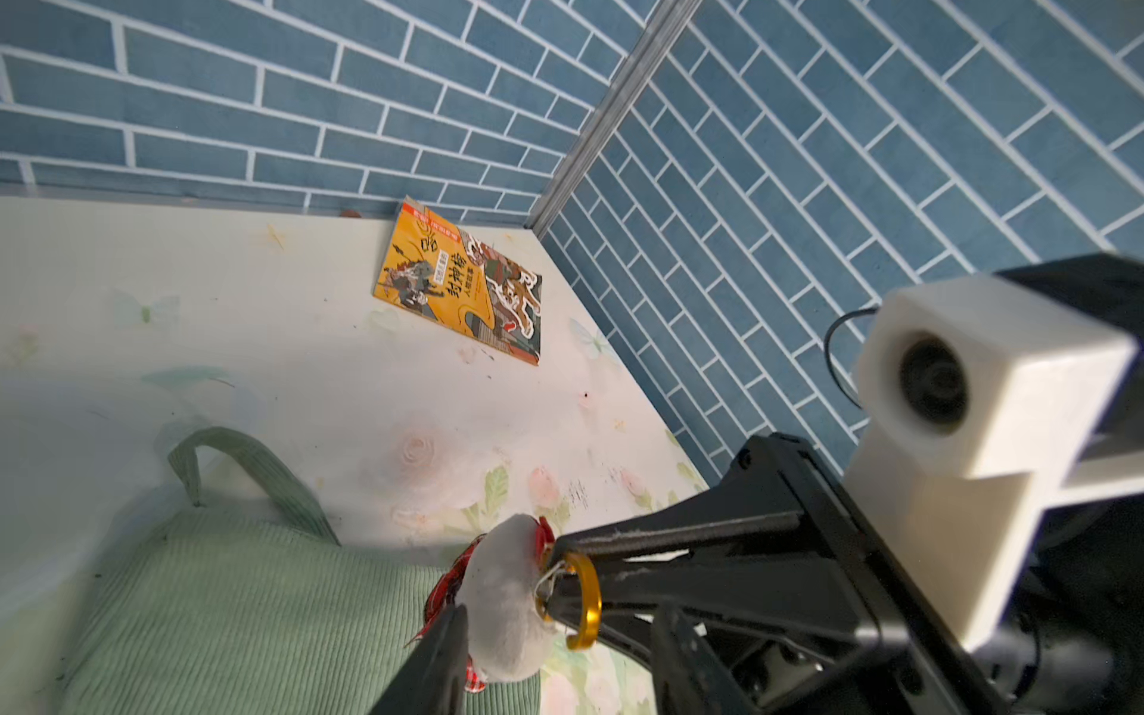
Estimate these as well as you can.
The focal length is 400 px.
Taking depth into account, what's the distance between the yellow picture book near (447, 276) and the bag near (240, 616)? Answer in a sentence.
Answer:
I get 39.3 centimeters.
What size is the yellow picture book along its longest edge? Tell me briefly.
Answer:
Approximately 22.2 centimeters.
